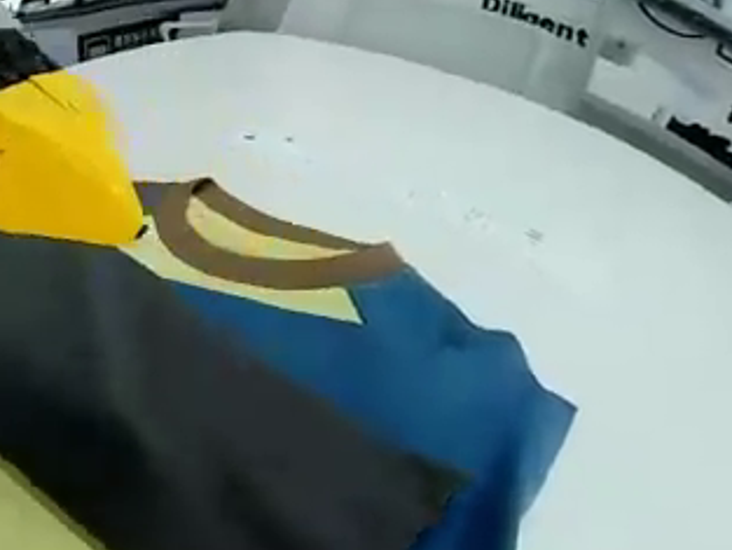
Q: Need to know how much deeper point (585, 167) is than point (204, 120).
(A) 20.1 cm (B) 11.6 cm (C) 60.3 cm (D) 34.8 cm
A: B
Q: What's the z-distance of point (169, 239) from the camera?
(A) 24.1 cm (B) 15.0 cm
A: A
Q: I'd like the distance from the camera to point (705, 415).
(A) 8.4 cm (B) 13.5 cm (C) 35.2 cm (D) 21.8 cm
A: D
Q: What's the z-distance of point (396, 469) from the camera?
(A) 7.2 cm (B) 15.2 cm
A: B
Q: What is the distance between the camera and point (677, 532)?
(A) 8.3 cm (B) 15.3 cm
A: B
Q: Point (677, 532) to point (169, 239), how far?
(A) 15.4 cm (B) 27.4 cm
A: B
